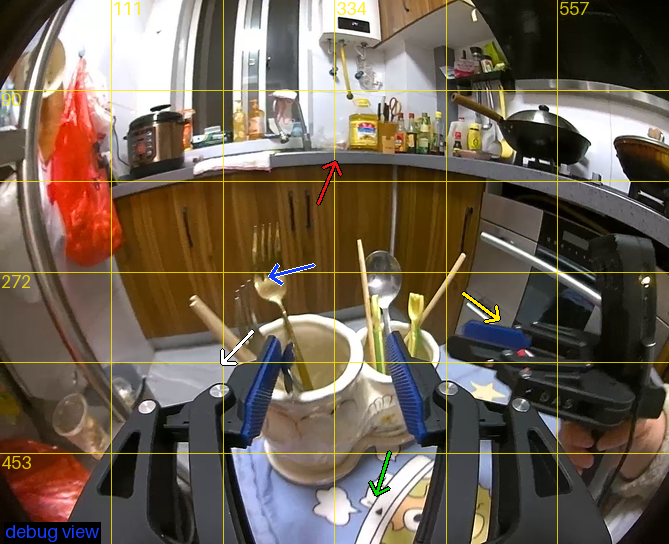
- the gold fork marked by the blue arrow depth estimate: 19 cm
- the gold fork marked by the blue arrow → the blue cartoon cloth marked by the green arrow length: 23 cm
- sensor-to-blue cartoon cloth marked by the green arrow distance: 18 cm
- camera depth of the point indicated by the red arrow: 88 cm
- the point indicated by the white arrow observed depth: 100 cm
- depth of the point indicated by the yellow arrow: 59 cm
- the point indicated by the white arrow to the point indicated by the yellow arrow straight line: 104 cm
